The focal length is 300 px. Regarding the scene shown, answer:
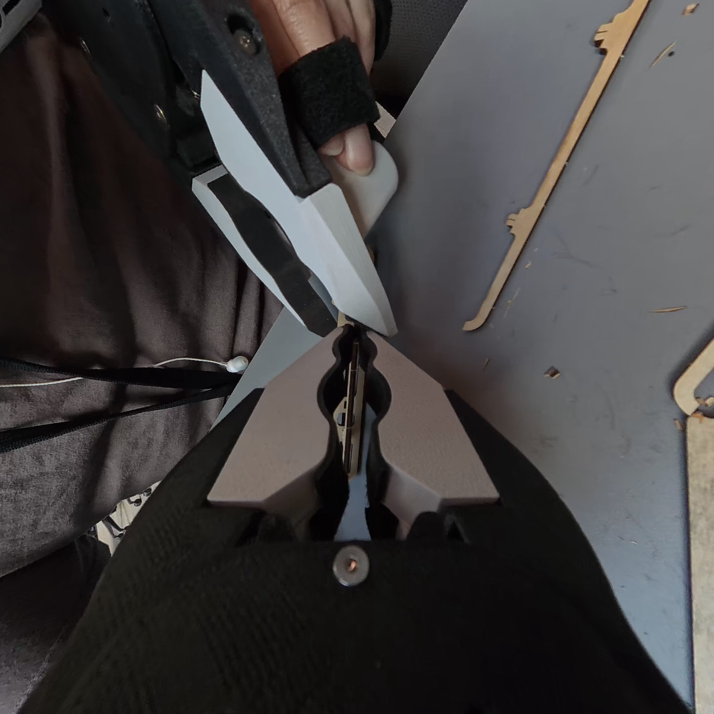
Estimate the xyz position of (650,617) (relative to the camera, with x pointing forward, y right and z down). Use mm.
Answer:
(92, 91, 80)

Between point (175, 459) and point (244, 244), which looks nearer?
point (244, 244)

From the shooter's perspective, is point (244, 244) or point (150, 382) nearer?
point (244, 244)

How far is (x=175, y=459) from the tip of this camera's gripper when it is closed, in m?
0.23

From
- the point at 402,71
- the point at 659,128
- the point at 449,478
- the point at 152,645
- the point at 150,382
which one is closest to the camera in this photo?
the point at 152,645

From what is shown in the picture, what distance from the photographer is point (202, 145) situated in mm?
123

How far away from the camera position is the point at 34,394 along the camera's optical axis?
18.0cm

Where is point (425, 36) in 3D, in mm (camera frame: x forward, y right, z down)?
(241, 55, -258)

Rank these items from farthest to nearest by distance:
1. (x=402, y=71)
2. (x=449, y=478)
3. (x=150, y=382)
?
(x=402, y=71) → (x=150, y=382) → (x=449, y=478)

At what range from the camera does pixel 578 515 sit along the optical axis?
0.10 m

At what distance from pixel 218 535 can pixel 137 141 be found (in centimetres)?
23.6

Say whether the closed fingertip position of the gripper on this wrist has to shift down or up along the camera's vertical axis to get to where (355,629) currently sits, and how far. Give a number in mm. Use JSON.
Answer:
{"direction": "down", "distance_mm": 53}

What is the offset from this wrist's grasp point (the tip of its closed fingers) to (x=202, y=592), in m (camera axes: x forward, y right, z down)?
(-0.106, -0.023, 0.050)

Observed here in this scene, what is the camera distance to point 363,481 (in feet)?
0.55

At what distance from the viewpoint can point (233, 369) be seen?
25.9cm

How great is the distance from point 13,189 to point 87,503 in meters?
0.22

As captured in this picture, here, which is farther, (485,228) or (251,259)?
(251,259)

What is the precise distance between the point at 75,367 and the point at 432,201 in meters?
0.23

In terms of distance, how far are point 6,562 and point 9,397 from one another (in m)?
0.13

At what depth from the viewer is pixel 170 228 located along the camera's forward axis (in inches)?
7.94

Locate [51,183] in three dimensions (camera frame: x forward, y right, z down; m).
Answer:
(0.161, -0.164, -0.093)

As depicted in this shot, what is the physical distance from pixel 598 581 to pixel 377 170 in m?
0.14

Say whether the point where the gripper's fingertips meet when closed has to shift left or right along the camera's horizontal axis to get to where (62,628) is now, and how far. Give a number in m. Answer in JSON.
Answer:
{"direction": "left", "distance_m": 0.213}

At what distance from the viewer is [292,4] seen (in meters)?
0.09

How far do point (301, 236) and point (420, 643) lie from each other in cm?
10.8

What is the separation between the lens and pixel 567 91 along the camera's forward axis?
0.10 meters

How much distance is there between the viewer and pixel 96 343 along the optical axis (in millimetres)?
193
